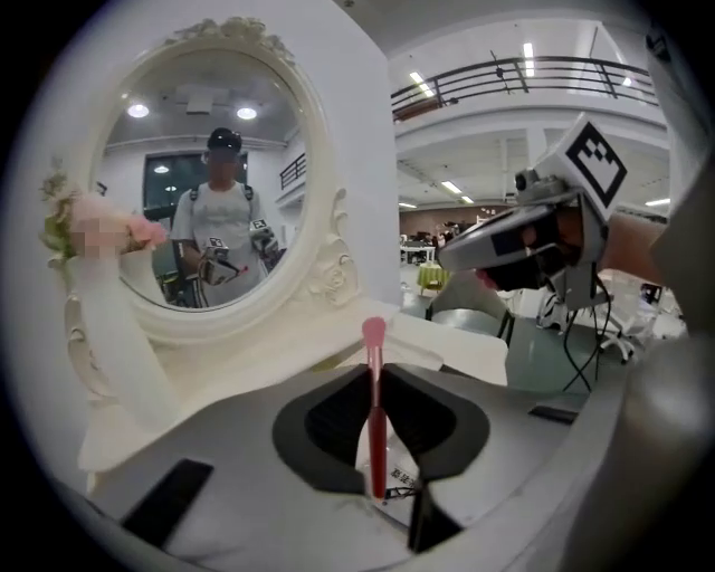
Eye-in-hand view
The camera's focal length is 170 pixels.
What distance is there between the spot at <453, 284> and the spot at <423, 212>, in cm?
384.6 centimeters
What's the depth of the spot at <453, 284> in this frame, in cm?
105.7 centimeters
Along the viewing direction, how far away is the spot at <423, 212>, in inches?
167.3 inches
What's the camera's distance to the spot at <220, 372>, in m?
0.220 meters
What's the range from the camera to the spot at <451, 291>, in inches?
41.3 inches
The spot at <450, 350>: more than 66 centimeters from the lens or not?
no
